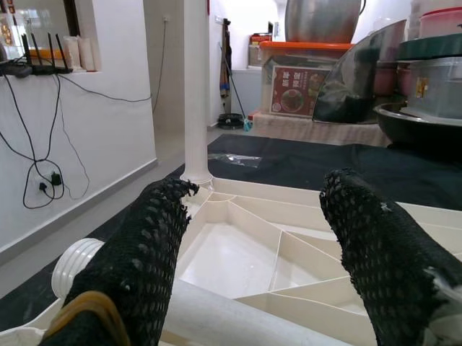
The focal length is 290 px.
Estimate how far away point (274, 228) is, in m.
0.331
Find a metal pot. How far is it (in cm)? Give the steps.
Position in the image: (313, 21)
Edge pixels: (285, 21), (356, 21)
Size in pixels = 356 - 285 = 71 px
True size ~ 25.3 cm
Distance = focal length * true size / size in pixels = 290 * 25.3 / 71 = 103.3 cm
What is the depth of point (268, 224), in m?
0.339
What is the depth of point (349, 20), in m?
1.029
